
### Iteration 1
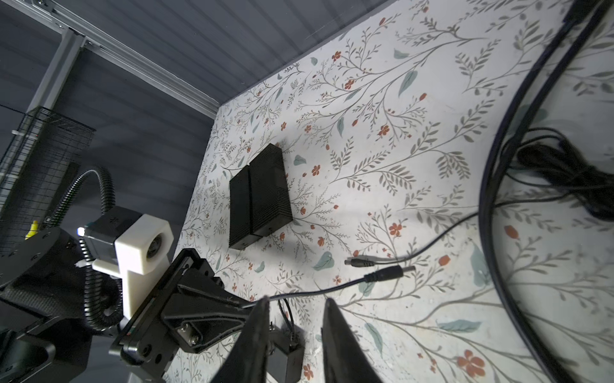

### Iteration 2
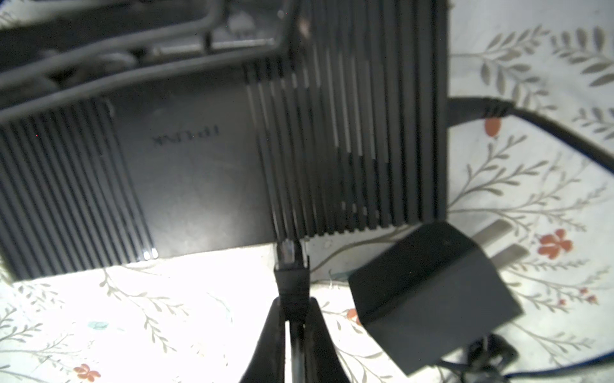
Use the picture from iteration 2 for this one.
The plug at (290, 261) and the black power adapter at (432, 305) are 0.055 metres apart.
